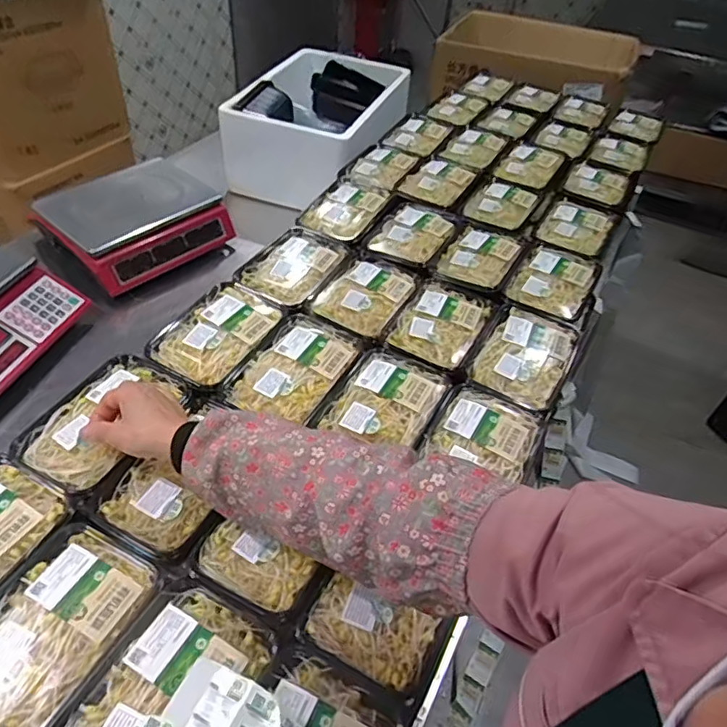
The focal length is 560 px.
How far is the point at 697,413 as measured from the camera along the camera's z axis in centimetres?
209.2

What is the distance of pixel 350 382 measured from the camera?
2.334 feet

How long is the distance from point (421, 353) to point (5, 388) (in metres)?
0.66

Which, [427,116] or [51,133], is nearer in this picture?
[427,116]

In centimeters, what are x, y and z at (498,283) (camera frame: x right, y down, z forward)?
(21.0, -12.4, 87.0)

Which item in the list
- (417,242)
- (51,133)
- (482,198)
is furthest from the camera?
(51,133)

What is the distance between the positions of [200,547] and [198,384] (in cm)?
21.9

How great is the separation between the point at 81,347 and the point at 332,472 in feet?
2.44

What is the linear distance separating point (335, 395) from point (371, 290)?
0.713ft

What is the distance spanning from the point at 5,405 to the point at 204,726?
0.72m

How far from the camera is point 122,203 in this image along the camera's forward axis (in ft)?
3.77

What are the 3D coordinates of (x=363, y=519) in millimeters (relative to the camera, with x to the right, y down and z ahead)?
(0, 114, 408)

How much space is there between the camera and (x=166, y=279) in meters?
1.13

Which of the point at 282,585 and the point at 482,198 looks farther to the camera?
the point at 482,198

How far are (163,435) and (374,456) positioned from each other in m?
0.22

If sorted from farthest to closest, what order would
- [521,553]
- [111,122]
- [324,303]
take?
[111,122], [324,303], [521,553]

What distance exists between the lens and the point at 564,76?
164.1cm

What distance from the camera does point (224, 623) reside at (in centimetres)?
49.9

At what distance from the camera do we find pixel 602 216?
1.06 meters

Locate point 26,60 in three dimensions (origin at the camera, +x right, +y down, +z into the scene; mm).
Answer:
(-1052, -946, 1745)

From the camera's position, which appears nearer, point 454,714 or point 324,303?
point 324,303

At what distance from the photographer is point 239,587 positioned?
52.4 centimetres

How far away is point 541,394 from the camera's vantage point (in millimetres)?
722
